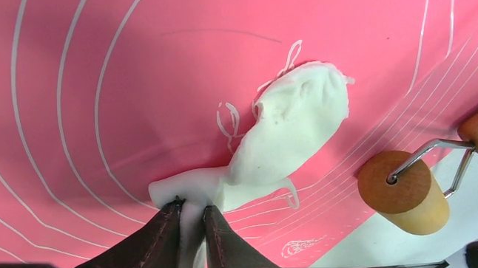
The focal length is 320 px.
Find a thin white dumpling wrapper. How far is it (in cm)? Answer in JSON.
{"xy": [302, 105], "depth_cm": 13.4}
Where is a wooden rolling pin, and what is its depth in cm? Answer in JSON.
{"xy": [408, 199], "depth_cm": 18.2}
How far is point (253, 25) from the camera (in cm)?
10.5
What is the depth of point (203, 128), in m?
0.13
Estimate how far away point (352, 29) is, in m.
0.12
